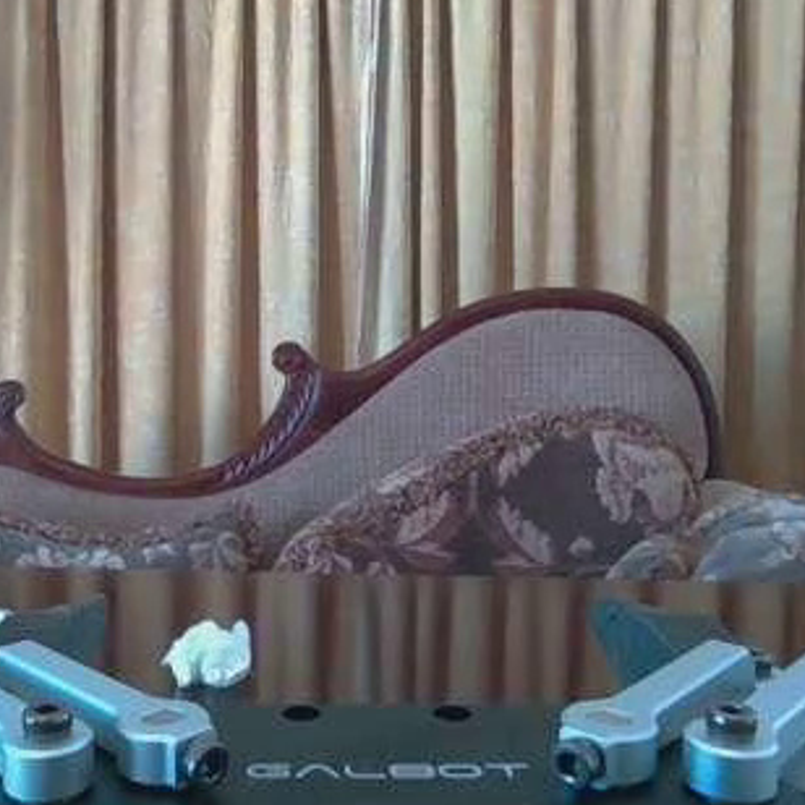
The depth of the small white scrap at (213, 654) is 535 millimeters.
The small white scrap at (213, 654) is approximately 44 millimeters in width.
